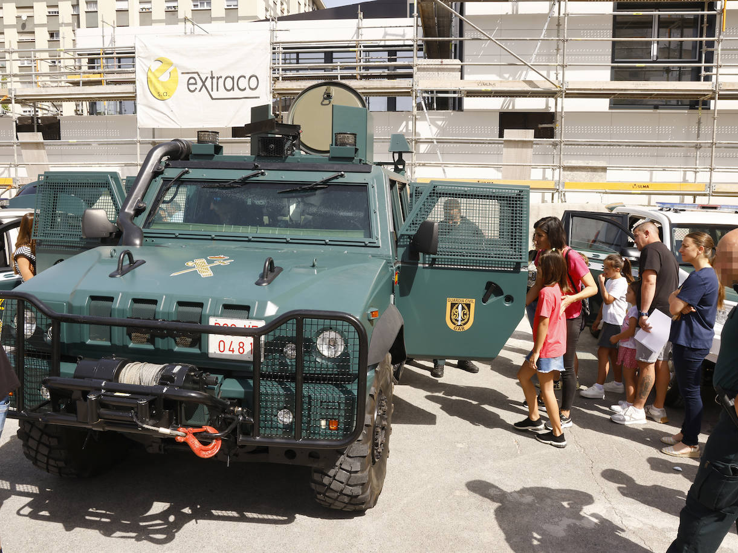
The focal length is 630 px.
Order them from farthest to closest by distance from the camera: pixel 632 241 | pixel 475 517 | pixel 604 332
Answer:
pixel 632 241 → pixel 604 332 → pixel 475 517

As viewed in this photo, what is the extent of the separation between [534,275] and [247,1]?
36850 millimetres

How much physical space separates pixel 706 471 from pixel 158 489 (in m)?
3.30

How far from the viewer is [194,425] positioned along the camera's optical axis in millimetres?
3410

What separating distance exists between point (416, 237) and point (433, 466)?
1.71 metres

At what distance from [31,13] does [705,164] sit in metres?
44.7

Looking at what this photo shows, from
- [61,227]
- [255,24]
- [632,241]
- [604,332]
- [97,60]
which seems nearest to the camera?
[61,227]

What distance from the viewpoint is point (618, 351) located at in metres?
6.19

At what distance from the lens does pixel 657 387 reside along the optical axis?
5963 millimetres

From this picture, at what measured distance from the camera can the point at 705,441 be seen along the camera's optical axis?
5.43 m

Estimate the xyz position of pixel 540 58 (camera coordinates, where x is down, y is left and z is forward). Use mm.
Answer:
(-5510, -4343, 15949)

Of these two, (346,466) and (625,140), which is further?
(625,140)

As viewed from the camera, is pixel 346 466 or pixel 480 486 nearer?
pixel 346 466

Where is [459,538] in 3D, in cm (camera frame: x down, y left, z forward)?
(155, -53, 372)

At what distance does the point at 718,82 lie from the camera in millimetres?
14315

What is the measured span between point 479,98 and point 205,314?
14022 mm

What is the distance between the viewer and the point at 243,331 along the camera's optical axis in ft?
10.6

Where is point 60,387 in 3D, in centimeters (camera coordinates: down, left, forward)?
(56, 157, 325)

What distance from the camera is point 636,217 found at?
340 inches

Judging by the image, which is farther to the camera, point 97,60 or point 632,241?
point 97,60

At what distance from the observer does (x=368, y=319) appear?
3612 millimetres

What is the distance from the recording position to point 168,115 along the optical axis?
1542 centimetres

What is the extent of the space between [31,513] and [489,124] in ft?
46.8
